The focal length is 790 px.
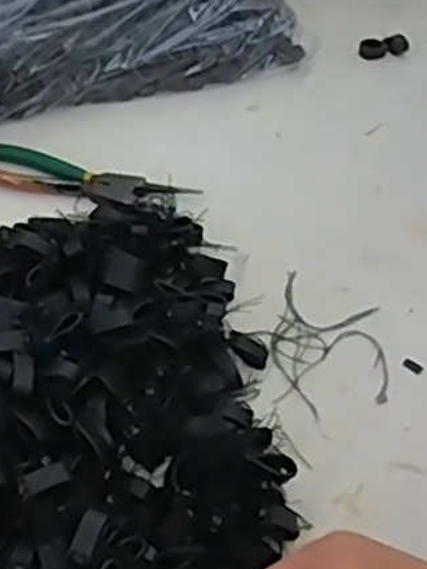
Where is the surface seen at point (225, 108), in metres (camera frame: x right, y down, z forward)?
(0.009, -0.128, 0.568)

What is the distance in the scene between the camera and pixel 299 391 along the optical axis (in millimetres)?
408

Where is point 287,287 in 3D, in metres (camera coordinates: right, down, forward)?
(0.041, 0.001, 0.454)

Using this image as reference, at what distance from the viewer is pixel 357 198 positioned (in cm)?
50.8

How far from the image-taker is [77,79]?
1.818 ft

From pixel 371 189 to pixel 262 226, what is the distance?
0.262 ft

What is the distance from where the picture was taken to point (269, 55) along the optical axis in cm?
58.5

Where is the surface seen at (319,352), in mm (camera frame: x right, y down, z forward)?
(55, 35, 424)

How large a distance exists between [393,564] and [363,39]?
1.447 ft

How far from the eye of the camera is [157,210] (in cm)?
48.3

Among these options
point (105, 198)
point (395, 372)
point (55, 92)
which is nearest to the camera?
point (395, 372)

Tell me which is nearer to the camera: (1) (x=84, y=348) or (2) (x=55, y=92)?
(1) (x=84, y=348)

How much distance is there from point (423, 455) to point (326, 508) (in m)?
0.06

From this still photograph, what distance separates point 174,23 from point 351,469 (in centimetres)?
34.9

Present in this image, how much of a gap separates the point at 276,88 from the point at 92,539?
0.37 meters

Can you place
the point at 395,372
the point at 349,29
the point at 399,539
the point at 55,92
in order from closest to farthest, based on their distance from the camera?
the point at 399,539 < the point at 395,372 < the point at 55,92 < the point at 349,29

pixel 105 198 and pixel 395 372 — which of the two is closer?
pixel 395 372

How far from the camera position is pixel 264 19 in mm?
587

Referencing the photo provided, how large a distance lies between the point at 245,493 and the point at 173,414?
2.10 inches

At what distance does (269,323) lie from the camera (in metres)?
0.44

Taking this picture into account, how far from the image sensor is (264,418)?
1.270 feet

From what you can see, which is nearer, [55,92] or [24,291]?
[24,291]

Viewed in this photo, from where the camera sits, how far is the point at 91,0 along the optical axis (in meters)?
0.57
